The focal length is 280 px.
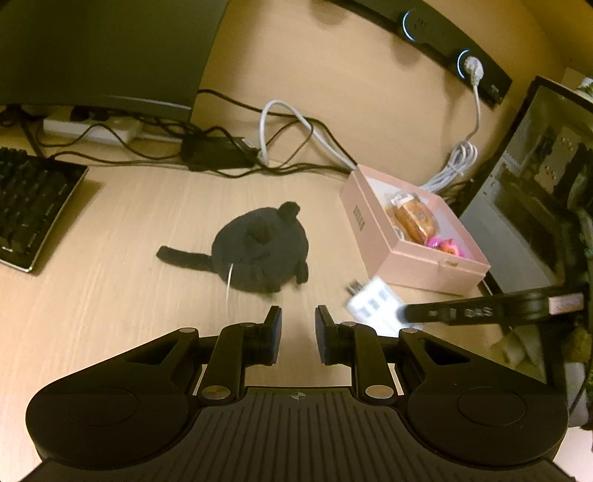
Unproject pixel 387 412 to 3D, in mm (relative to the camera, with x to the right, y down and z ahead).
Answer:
(20, 38, 52)

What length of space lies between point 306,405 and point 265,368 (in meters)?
0.16

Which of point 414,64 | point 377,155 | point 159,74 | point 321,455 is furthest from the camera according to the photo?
point 377,155

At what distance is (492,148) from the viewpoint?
1.641ft

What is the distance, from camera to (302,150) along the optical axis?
47.6 centimetres

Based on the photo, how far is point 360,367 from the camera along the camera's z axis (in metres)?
0.07

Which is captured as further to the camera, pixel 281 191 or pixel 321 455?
pixel 281 191

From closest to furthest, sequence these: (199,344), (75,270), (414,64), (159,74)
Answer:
(199,344) → (75,270) → (159,74) → (414,64)

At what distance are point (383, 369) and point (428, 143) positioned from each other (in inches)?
21.25

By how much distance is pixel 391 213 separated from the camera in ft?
1.47

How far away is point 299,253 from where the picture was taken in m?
0.23

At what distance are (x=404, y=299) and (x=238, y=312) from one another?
0.702ft

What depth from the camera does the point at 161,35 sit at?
8.20 inches

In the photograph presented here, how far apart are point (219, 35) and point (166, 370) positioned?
1.482 ft

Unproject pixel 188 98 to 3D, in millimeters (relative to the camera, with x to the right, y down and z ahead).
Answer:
(-126, -168, 261)

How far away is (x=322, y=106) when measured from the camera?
42.6 cm

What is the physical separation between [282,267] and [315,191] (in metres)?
0.26

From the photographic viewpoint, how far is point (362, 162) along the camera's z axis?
505 millimetres

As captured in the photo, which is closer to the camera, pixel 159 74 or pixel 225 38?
pixel 159 74

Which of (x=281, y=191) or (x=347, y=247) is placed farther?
(x=281, y=191)

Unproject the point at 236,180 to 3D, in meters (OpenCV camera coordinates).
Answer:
(-0.092, -0.098, 0.388)

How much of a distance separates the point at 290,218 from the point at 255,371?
0.13 m

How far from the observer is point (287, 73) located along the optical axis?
1.252 feet
